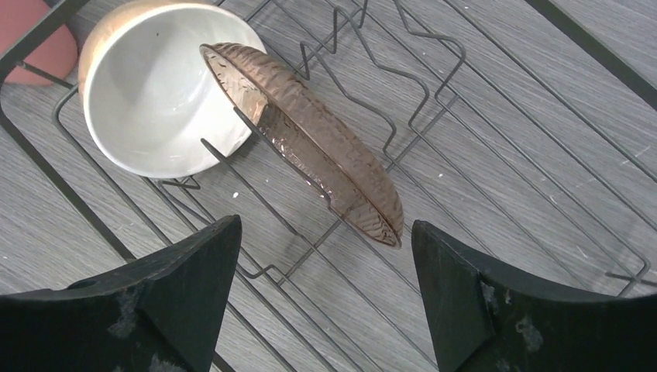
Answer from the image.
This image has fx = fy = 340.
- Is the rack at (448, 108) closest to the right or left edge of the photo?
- Right.
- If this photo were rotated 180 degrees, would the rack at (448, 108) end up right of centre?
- No.
